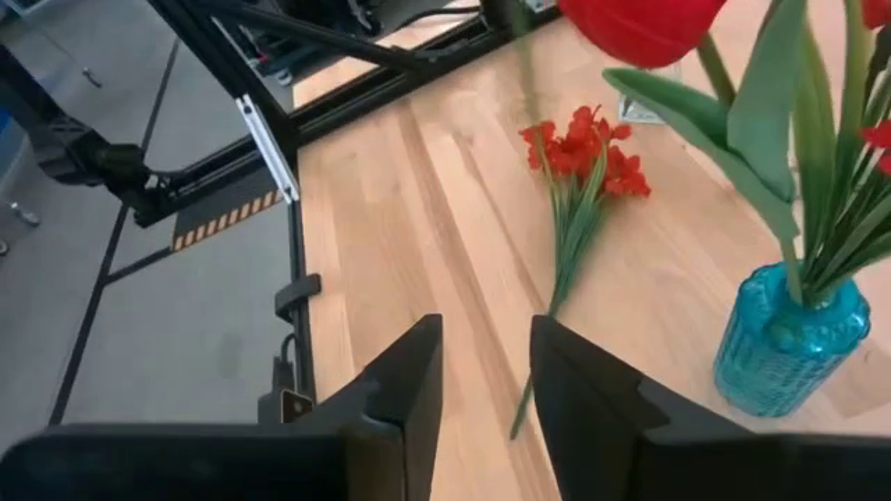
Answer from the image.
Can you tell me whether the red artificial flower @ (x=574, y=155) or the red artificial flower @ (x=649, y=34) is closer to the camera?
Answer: The red artificial flower @ (x=649, y=34).
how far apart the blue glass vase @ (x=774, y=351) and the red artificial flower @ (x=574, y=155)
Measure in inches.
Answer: About 10.5 in.
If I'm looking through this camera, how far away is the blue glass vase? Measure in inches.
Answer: About 8.7 in.
